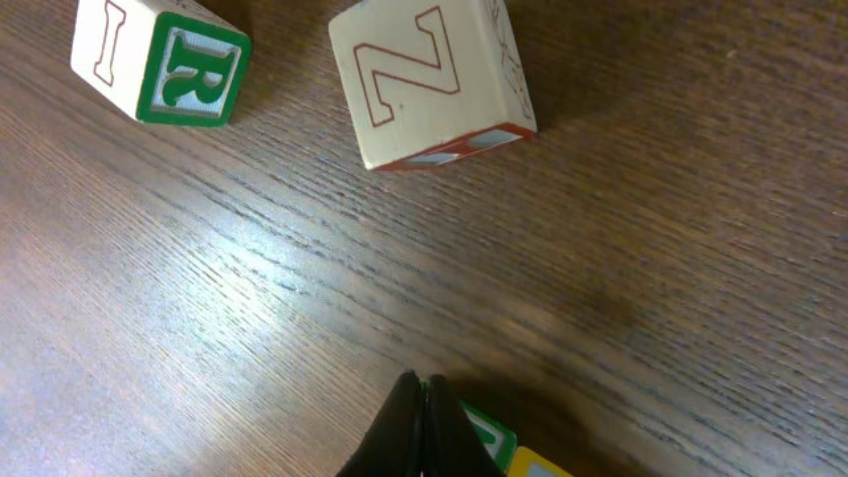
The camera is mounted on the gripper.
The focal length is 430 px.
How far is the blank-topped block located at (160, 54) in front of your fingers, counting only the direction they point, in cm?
4.5 cm
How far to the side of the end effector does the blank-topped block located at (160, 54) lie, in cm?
left by 6.6 cm
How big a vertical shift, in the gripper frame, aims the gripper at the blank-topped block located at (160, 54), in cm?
up by 6.8 cm
